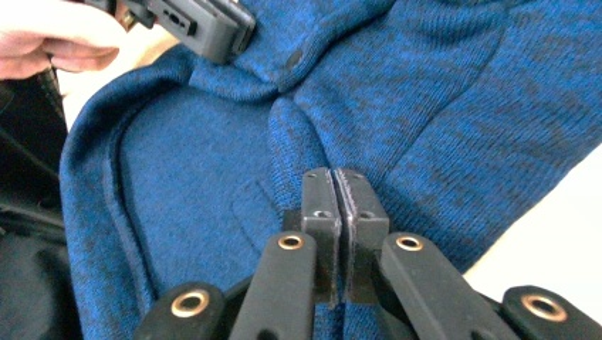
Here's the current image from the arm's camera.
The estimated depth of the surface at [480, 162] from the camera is 10.7 centimetres.
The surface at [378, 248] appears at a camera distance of 7.3 centimetres.
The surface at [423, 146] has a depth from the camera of 9.8 centimetres.
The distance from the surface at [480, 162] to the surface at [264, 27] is 13.4 centimetres.
